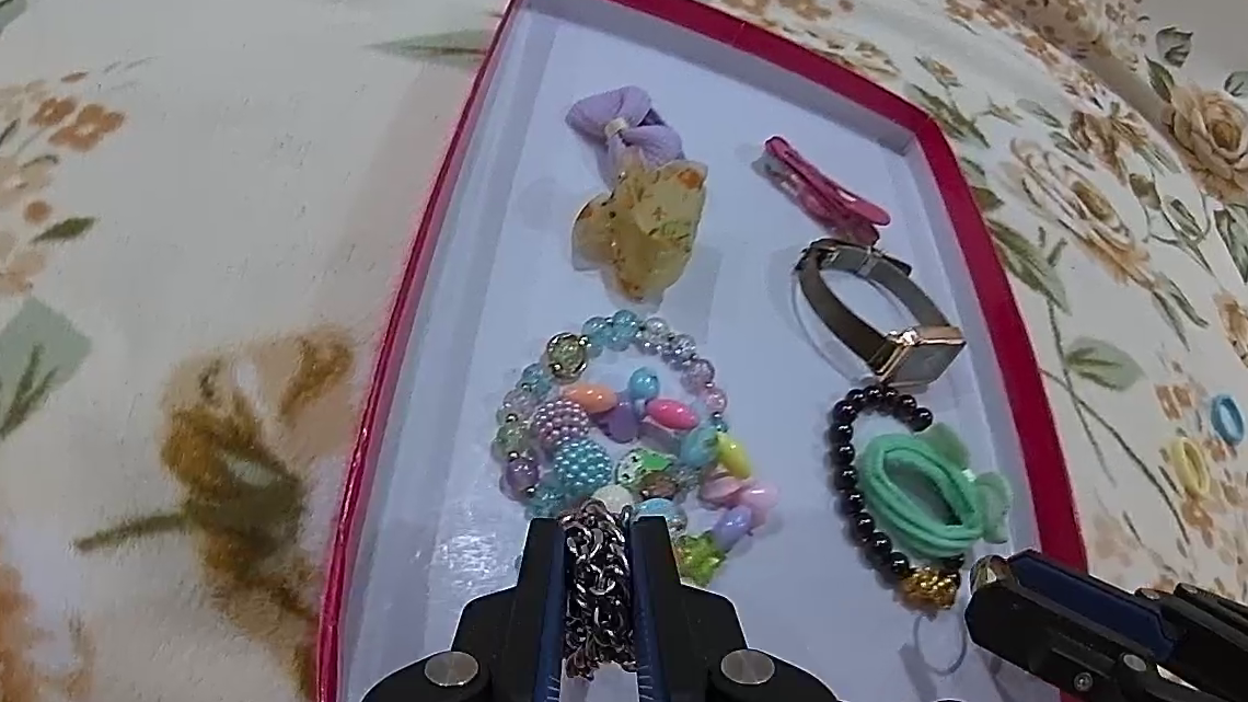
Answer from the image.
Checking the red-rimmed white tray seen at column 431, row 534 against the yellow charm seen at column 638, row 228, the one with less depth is the red-rimmed white tray.
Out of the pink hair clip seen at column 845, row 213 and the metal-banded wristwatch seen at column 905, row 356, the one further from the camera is the pink hair clip.
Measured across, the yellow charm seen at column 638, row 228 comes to 2.9 cm.
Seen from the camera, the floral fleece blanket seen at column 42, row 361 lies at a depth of 14.9 cm.
